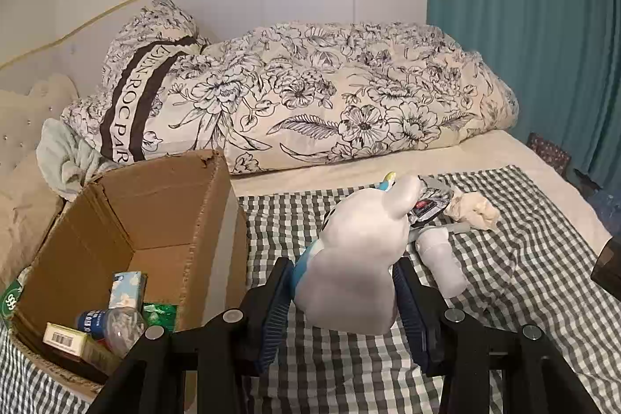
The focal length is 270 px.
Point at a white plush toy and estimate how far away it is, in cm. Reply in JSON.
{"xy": [341, 282], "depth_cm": 9.4}
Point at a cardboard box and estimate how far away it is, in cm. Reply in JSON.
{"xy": [169, 218], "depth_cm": 33.4}
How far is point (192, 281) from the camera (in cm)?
15.5
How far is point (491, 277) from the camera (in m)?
0.316
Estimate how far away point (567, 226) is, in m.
0.347
